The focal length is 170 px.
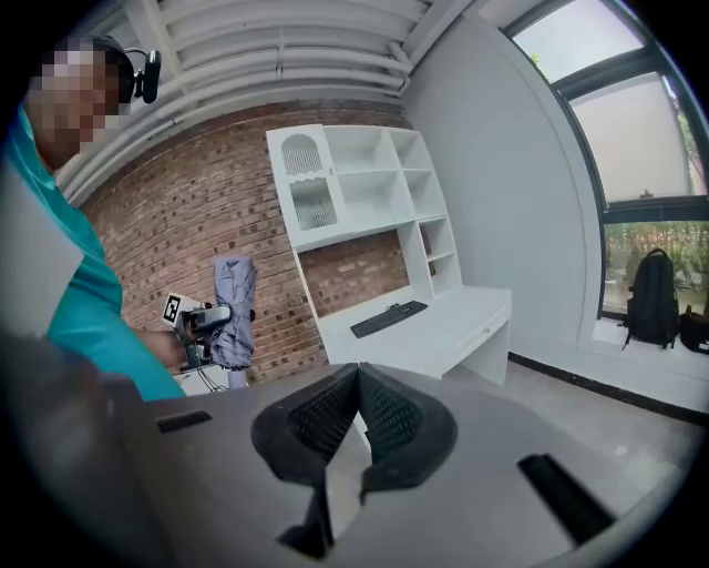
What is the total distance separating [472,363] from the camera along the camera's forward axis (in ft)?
3.827

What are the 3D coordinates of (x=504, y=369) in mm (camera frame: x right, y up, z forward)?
(1034, -599, 887)

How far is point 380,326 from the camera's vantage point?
84.8 centimetres

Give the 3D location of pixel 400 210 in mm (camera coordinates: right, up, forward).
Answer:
(269, 472, 995)

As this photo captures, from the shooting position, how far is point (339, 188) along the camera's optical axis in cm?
76.1

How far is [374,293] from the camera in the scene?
122.0 centimetres

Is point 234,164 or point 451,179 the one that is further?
point 451,179

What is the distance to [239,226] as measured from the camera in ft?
2.976

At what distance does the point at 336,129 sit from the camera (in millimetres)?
754

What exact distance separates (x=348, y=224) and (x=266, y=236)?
1.838 feet

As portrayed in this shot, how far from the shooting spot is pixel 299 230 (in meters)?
0.724

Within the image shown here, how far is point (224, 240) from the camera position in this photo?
88.3cm

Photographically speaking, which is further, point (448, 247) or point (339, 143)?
point (448, 247)

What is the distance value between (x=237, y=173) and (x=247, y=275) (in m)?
1.085

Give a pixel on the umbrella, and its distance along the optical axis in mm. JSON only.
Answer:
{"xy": [234, 312], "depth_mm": 263}

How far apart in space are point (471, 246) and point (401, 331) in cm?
98.2

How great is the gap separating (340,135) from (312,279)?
3.016 ft

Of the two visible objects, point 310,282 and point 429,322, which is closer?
point 429,322
